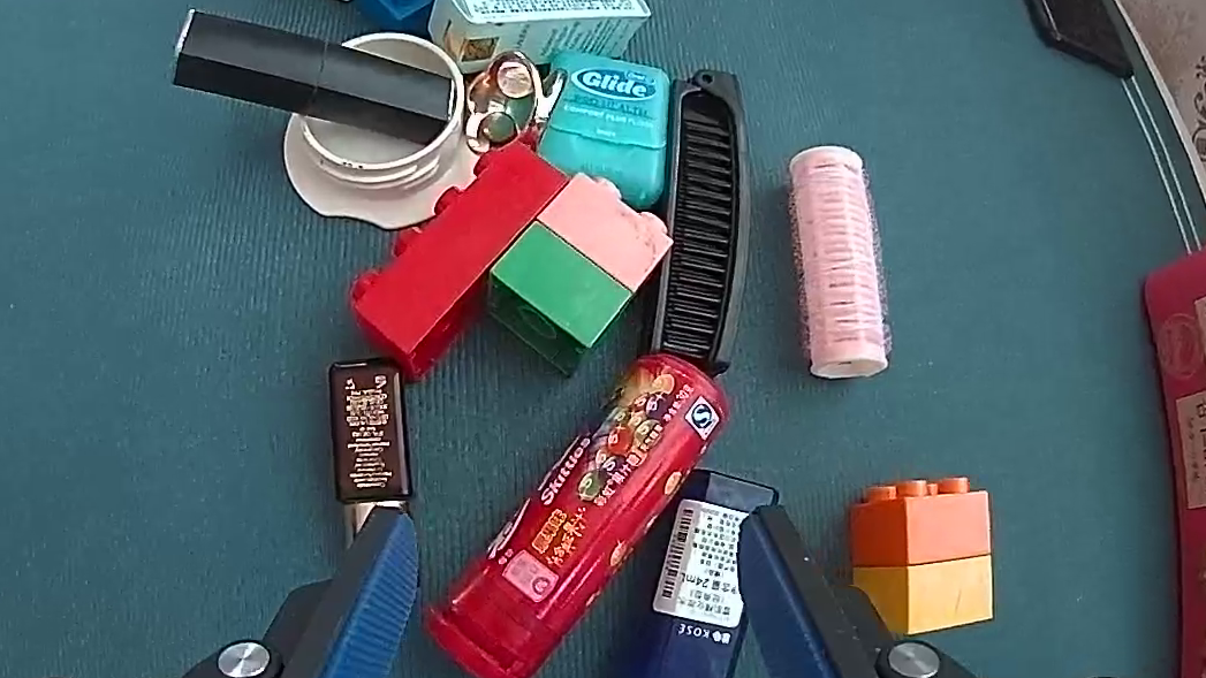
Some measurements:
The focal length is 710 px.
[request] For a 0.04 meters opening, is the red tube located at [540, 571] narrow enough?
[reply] yes
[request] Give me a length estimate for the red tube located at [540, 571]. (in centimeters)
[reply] 8.9 centimeters, roughly.
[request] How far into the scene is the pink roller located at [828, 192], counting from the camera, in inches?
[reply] Its depth is about 7.9 inches.
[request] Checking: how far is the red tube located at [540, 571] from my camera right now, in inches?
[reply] Approximately 5.9 inches.
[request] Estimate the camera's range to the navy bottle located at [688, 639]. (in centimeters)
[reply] 16.2 centimeters or so.
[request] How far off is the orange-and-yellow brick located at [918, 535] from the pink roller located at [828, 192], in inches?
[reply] Roughly 4.1 inches in a straight line.
